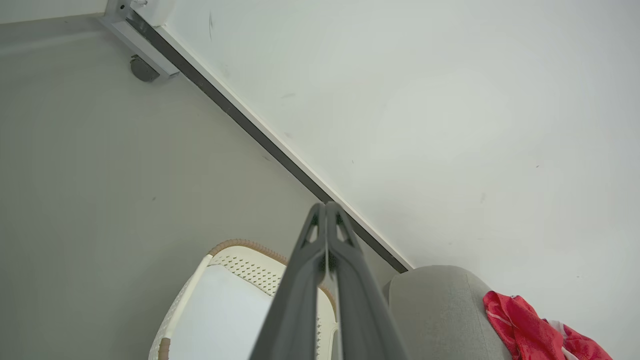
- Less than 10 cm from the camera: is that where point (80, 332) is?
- No
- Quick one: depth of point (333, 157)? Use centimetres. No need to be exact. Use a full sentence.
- The distance between the lens and point (333, 157) is 78 cm.
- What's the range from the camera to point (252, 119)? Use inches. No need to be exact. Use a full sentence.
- In this image, the depth of point (252, 119) is roughly 30 in.
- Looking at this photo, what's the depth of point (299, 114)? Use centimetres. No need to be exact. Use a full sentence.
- In camera coordinates, point (299, 114) has a depth of 73 cm.
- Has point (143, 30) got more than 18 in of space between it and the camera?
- Yes
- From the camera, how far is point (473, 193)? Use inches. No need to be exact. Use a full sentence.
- Point (473, 193) sits 30 in from the camera.
